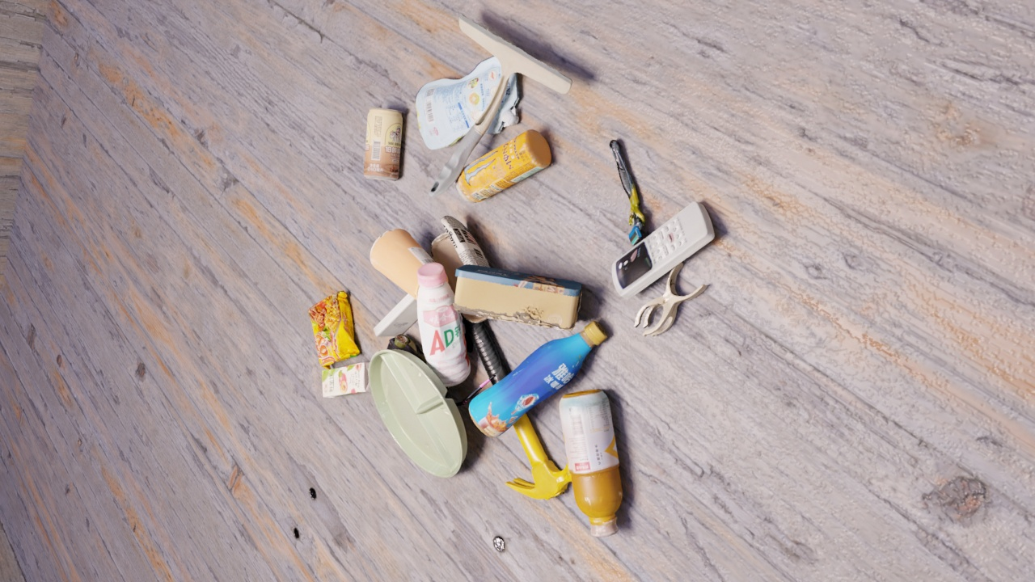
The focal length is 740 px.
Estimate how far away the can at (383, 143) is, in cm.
124.4
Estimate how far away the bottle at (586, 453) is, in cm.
98.8
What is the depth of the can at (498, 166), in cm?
107.7
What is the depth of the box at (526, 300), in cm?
100.9
